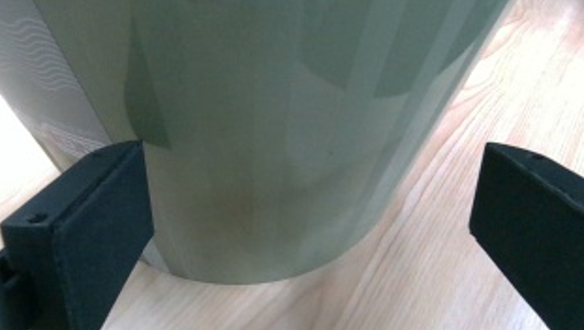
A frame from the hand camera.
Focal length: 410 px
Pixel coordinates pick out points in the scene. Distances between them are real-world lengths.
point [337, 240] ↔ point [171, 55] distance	106 mm
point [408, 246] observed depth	187 mm
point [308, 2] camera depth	78 mm
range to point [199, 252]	147 mm
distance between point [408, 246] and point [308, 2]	138 mm
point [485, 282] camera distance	179 mm
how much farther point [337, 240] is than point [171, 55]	80 mm
